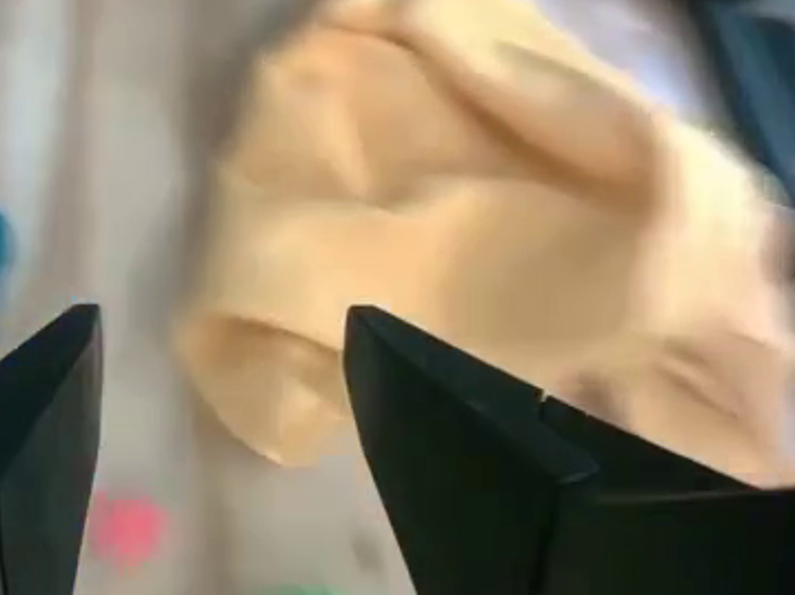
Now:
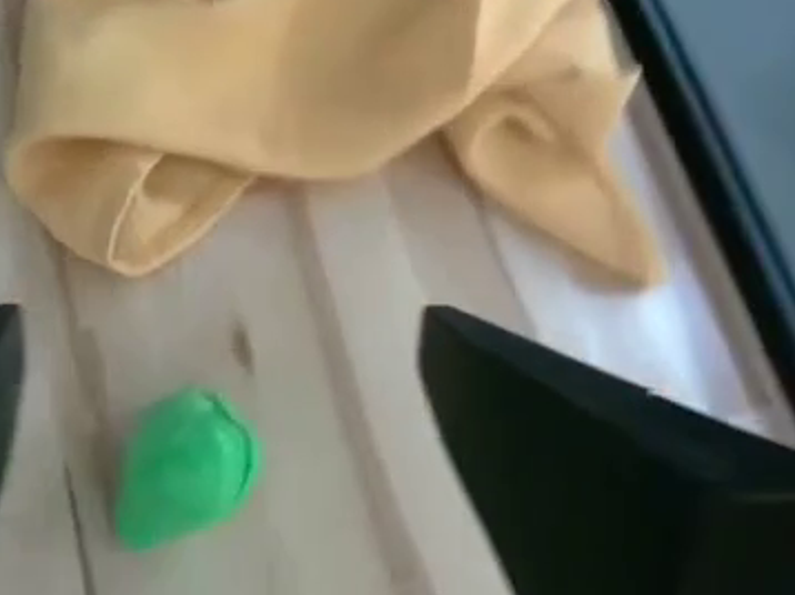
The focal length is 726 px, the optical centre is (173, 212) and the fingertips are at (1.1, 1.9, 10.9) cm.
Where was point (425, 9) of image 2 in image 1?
[591, 248]
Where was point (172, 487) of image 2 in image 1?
out of view
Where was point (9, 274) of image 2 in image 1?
[159, 432]
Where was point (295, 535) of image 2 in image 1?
out of view
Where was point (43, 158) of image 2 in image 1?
[209, 331]
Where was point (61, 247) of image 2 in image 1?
[209, 416]
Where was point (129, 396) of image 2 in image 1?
[254, 584]
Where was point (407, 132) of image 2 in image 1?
[557, 364]
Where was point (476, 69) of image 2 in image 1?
[634, 315]
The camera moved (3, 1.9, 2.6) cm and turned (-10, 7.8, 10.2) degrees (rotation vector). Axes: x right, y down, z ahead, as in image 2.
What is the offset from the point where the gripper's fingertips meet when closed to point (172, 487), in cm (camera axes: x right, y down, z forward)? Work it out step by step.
Same point in image 1: out of view, so can't triangulate
Depth ≈ 25.3 cm
Right of the camera = (x - centre x) * depth / focal length = (172 - 173) * 25.3 / 726 = 0.0 cm
Down from the camera = (y - centre y) * depth / focal length = (487 - 212) * 25.3 / 726 = 9.6 cm
Offset = (right, down, depth) - fingertips = (0.0, 9.6, 25.3) - (1.1, 1.9, 10.9) = (-1.1, 7.7, 14.4) cm
If I closed now, would that point be between the fingertips? no
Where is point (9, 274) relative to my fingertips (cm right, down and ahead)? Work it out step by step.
Same point in image 1: (159, 432)
Lens distortion: small
Without the rotation = (159, 432) rotated by (10, -7.8, -10.2) degrees = (89, 309)
Parallax in x = 89 - 9 = 80 px
Pixels from centre = 89 - 173 = -84 px
Depth = (focal length * move right - pixels from centre * move ahead) / parallax = (726 * 3 - (-84) * 2.6) / 80 = (2178 - (-218.4)) / 80 = 2396.4 / 80 = 30.0 cm
Right of the camera = (x - centre x) * depth / focal length = (9 - 173) * 30.0 / 726 = -6.8 cm
Down from the camera = (y - centre y) * depth / focal length = (274 - 212) * 30.0 / 726 = 2.6 cm
Offset = (right, down, depth) - fingertips = (-6.8, 2.6, 30.0) - (1.1, 1.9, 10.9) = (-7.9, 0.7, 19.1) cm
If I closed now, would that point be between the fingertips? no
